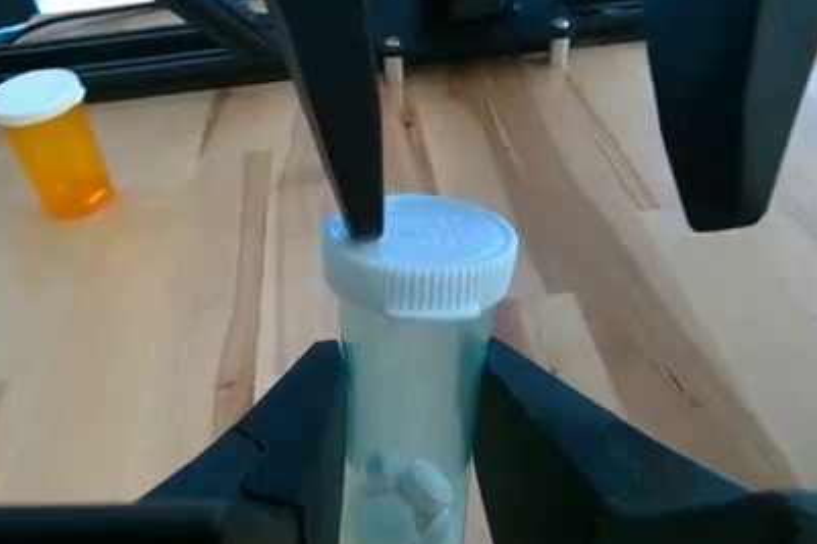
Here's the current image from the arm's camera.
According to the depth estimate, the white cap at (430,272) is 8 cm from the camera.
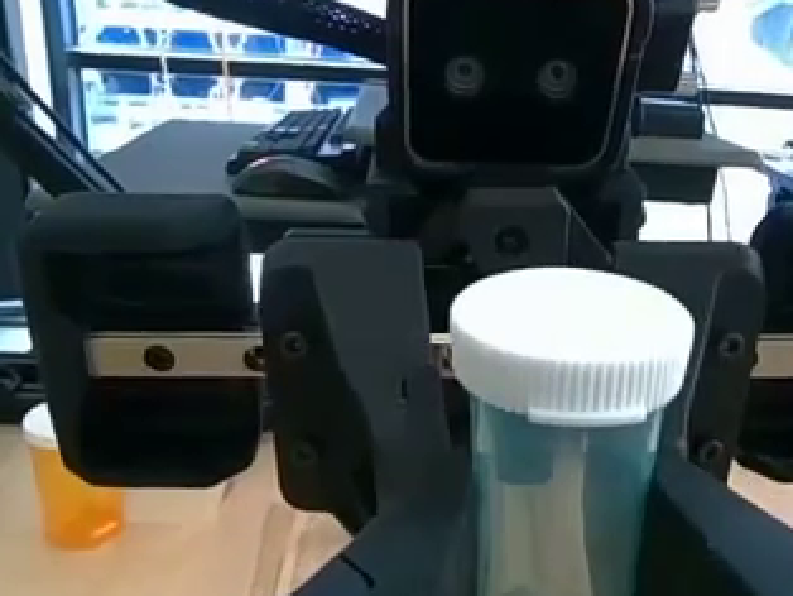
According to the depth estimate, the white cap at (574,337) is 9 cm from the camera.
